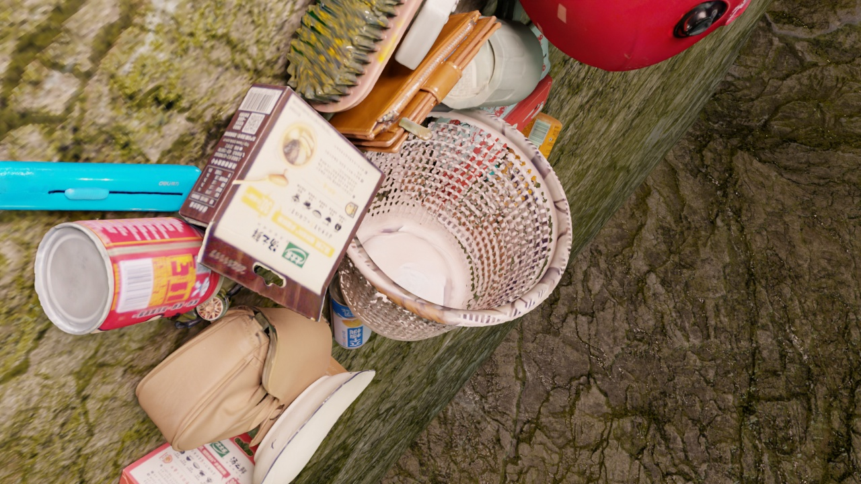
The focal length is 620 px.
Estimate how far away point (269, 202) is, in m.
0.402
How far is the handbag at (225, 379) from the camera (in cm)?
59.7
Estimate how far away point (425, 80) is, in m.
0.447
